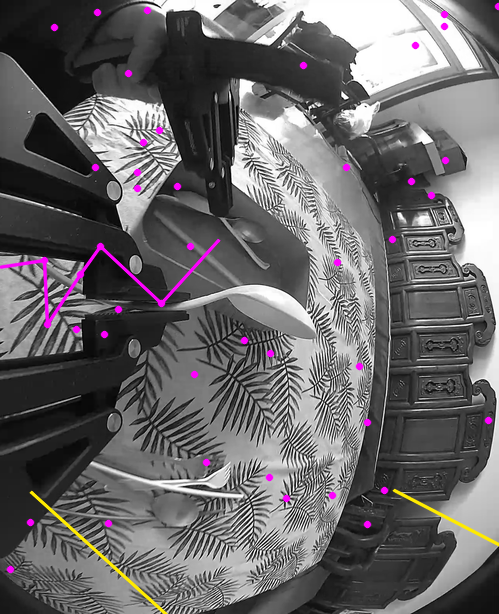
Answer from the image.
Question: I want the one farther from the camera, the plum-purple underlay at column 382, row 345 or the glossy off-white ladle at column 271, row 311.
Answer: Comparing the plum-purple underlay at column 382, row 345 with the glossy off-white ladle at column 271, row 311, the object at greater depth is the plum-purple underlay.

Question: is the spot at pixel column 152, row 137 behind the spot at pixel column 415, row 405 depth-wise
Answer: no

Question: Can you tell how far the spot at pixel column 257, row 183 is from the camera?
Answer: From where the picture was taken, the spot at pixel column 257, row 183 is about 35.4 cm away.

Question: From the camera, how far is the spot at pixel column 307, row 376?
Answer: The z-distance from the camera to the spot at pixel column 307, row 376 is 35.0 cm.

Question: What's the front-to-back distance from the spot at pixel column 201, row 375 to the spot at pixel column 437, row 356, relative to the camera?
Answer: Relative to the spot at pixel column 201, row 375, the spot at pixel column 437, row 356 is further back by 63.8 cm.

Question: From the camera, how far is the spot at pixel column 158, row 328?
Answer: The distance from the camera to the spot at pixel column 158, row 328 is 9.3 cm.

